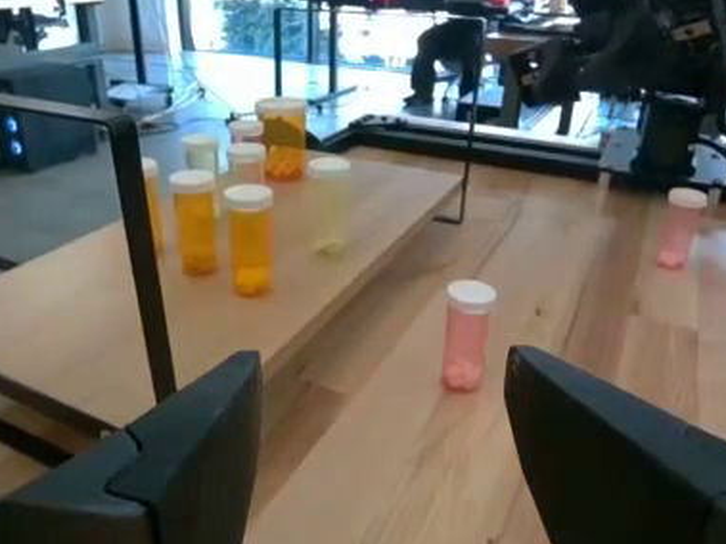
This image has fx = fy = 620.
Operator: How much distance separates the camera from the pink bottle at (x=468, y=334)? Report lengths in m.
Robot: 0.344 meters
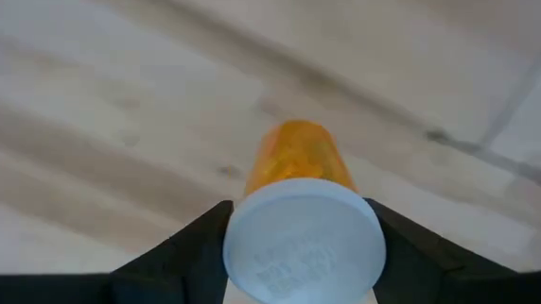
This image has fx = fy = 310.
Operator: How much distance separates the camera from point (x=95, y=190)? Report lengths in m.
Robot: 0.237 meters
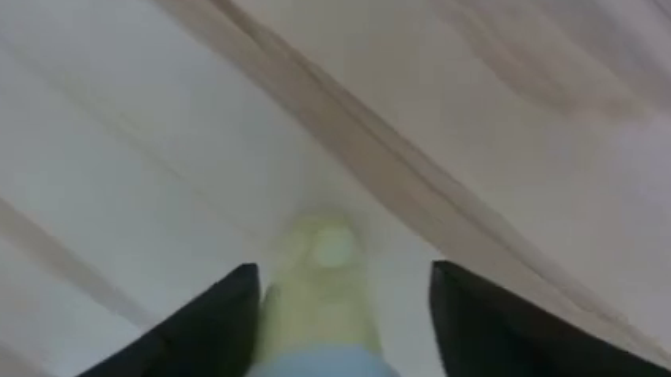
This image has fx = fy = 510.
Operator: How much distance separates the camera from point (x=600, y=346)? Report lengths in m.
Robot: 0.071 meters
